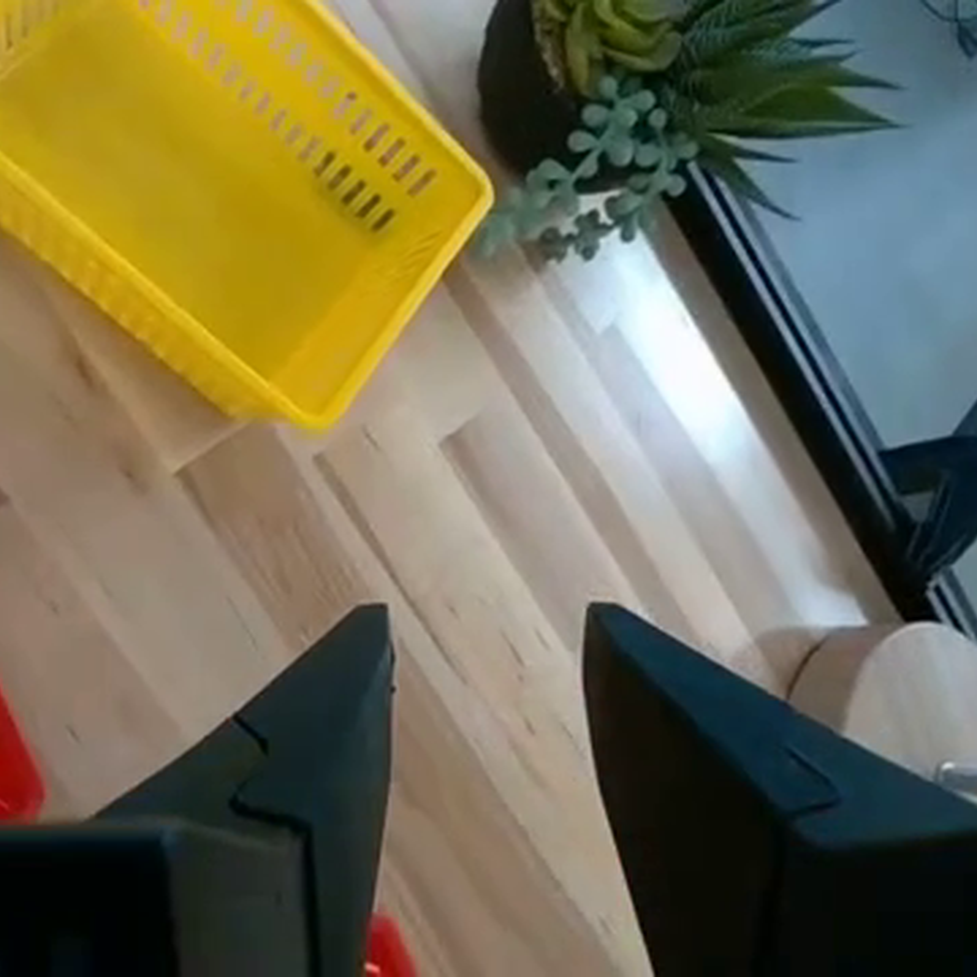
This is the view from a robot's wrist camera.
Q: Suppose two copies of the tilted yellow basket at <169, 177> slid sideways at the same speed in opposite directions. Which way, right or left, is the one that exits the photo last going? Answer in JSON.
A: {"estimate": "right"}
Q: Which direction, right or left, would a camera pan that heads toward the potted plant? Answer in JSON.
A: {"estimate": "right"}
